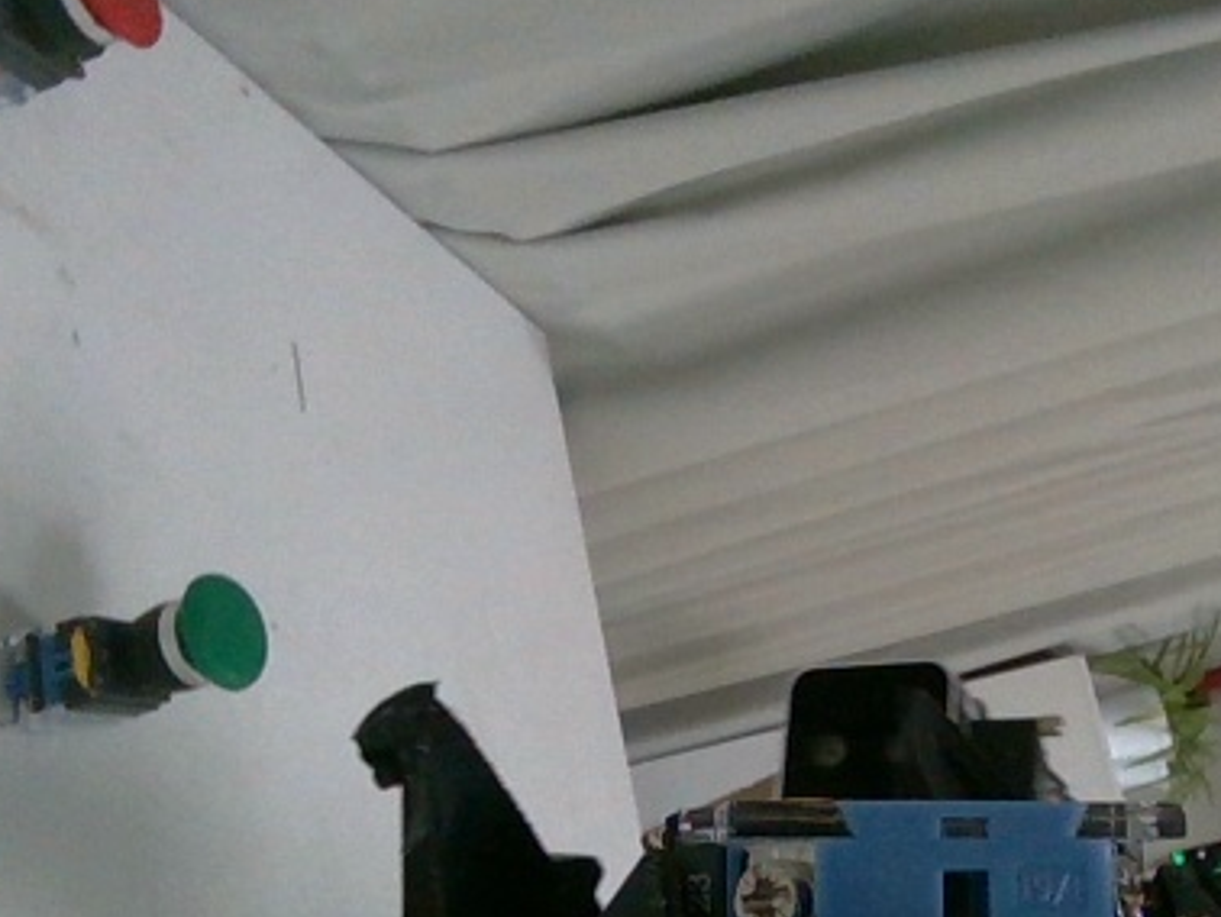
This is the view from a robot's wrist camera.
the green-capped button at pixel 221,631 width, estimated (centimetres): 3.4
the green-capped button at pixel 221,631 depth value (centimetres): 40.3
